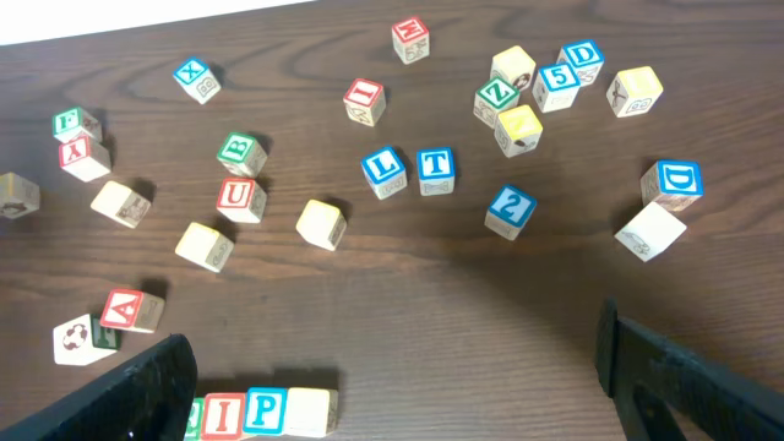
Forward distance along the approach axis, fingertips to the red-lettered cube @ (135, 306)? approx. 190 millimetres
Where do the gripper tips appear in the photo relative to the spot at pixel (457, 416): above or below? above
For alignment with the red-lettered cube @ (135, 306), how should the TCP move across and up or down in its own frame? left by 208 millimetres, down by 128 millimetres
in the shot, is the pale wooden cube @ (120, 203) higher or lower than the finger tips higher
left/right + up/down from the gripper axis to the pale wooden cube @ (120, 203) left by 248 millimetres, down by 67 millimetres
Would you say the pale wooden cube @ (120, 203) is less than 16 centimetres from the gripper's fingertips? nope
